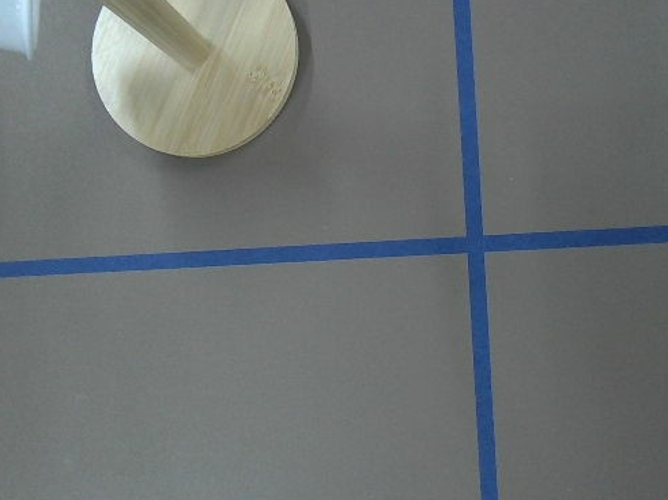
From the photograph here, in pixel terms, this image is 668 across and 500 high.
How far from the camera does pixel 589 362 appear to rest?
1.196 feet

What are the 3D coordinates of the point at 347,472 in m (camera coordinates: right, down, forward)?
(0.008, 0.135, 0.385)

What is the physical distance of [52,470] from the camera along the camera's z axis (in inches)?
16.17

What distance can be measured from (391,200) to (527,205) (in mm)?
81

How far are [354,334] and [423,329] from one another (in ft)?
0.14

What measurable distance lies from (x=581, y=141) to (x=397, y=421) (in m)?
0.20

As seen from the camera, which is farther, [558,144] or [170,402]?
[170,402]

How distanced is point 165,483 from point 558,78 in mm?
344

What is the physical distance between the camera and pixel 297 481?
38.9cm

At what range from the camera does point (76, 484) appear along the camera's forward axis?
1.341 ft

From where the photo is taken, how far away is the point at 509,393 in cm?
37.1

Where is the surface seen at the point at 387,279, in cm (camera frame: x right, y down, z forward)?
(3.2, 1.8, 38.1)

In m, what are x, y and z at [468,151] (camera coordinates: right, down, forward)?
(0.080, -0.059, 0.374)

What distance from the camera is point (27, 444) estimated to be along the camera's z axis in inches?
16.26

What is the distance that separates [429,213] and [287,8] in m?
0.15

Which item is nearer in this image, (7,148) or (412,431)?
(412,431)

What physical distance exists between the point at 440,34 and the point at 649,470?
0.28 m

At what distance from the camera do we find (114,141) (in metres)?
0.40

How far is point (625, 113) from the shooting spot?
0.36 metres

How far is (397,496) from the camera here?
381 millimetres

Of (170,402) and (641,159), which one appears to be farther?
(170,402)
